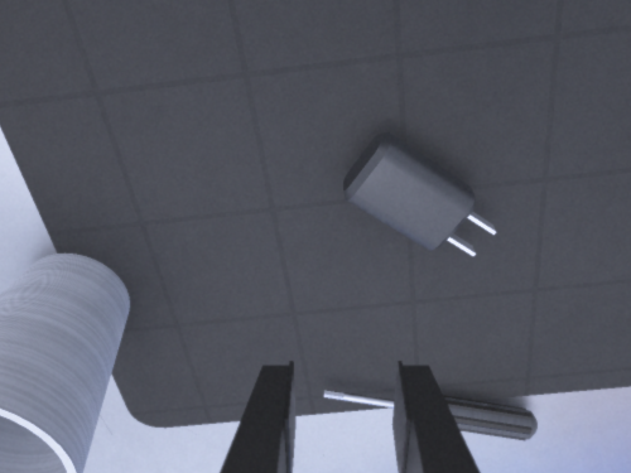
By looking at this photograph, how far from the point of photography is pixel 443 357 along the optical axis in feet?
0.936

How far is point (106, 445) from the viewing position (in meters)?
0.325

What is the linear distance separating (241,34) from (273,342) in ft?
0.478

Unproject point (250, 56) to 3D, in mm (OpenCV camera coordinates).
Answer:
(-24, -66, 211)

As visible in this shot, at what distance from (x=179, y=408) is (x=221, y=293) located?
0.082 metres

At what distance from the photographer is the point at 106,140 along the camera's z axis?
0.754ft

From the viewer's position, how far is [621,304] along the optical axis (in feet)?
0.873

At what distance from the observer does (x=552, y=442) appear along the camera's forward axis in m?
0.317

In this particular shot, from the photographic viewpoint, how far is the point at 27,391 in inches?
7.25

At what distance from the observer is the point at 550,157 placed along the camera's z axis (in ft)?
0.750

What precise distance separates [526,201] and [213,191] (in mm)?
132

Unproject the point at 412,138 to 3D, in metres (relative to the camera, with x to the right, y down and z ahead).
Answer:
(0.038, -0.039, 0.226)

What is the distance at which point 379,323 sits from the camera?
27.5cm
